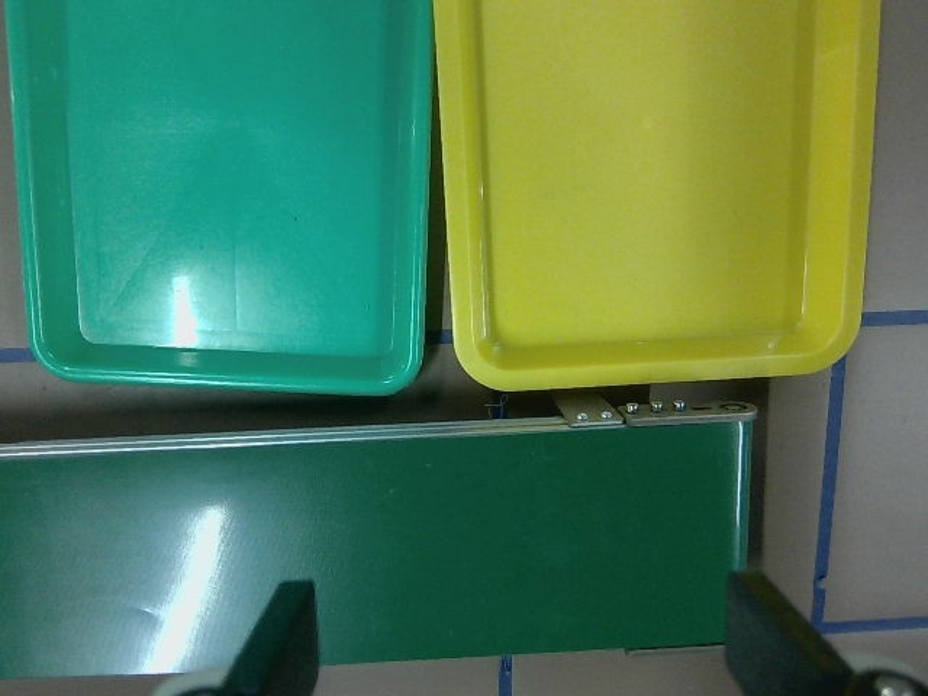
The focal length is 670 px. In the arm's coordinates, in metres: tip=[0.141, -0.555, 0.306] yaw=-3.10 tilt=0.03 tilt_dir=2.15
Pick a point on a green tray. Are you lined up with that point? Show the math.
Green tray: at (224, 152)
Going straight down, the gripper lands at: (479, 378)
Error right in the picture ≈ -0.160 m
Error up in the picture ≈ 0.148 m
Picture right, in the arm's axes = (cos(yaw), sin(yaw)) = (cos(-3.10), sin(-3.10)) = (-0.999, -0.042)
Picture up, in the arm's axes = (-sin(yaw), cos(yaw)) = (0.042, -0.999)
Move = error right × picture right + error up × picture up = -0.160 × (-0.999, -0.042) + 0.148 × (0.042, -0.999) = (0.166, -0.141) m
Target = tip + move = (0.141, -0.555) + (0.166, -0.141) = (0.307, -0.696) m
Distance to move = √(0.166² + (-0.141)²) = 0.218 m
Lined up (within 0.02 m)? 0.218 ≥ 0.02, so no
